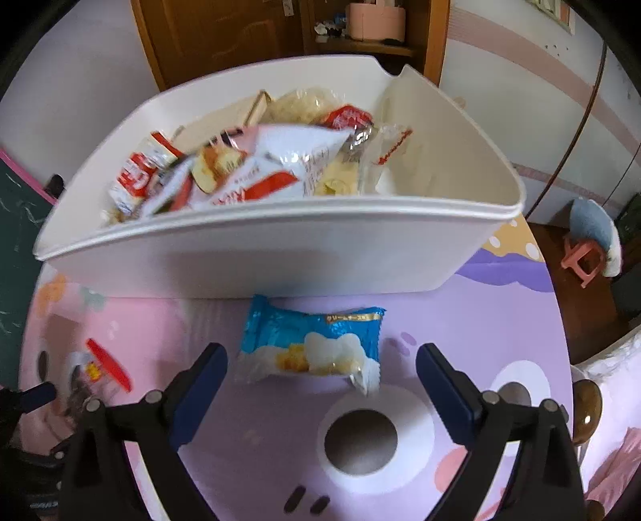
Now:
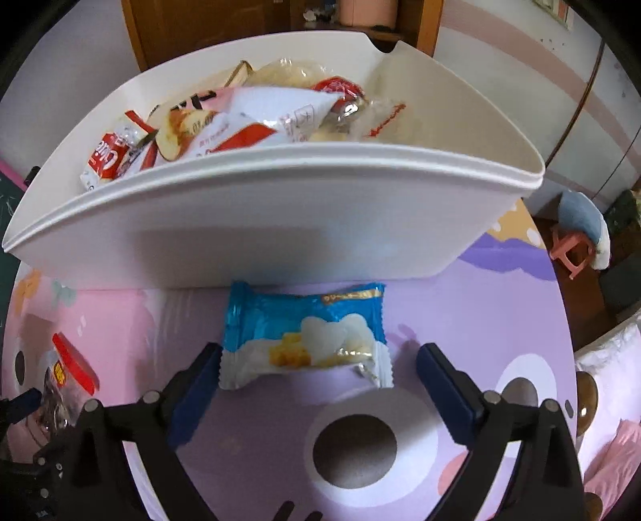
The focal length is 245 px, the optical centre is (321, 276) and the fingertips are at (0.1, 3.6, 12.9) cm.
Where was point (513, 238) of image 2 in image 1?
[511, 253]
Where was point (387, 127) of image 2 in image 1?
[394, 154]
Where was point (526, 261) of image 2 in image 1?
[524, 274]
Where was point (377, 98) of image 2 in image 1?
[386, 124]
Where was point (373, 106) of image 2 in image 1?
[382, 132]
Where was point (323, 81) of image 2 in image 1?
[336, 110]
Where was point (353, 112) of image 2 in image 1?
[364, 140]
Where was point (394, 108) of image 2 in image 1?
[401, 135]
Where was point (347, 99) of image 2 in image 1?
[357, 129]
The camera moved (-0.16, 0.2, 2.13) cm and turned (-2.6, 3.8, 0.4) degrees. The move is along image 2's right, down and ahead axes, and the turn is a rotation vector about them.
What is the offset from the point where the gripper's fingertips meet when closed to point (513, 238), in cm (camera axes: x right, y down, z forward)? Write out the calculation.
Same point in image 1: (511, 253)
Lens distortion: too large to triangulate
Estimated depth ≈ 14.6 cm
Right of the camera ≈ 15.0 cm
Down from the camera ≈ -2.9 cm
Offset = (right, down, depth) - fingertips = (15.0, -2.9, 14.6) - (0.1, 3.6, 12.9) = (14.9, -6.5, 1.7) cm
Between the fingers? no
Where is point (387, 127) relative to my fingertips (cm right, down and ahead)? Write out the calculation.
Same point in image 1: (394, 154)
Lens distortion: too large to triangulate
Estimated depth ≈ 14.6 cm
Right of the camera ≈ 4.7 cm
Down from the camera ≈ -10.5 cm
Offset = (right, down, depth) - fingertips = (4.7, -10.5, 14.6) - (0.1, 3.6, 12.9) = (4.6, -14.1, 1.7) cm
Between the fingers? no
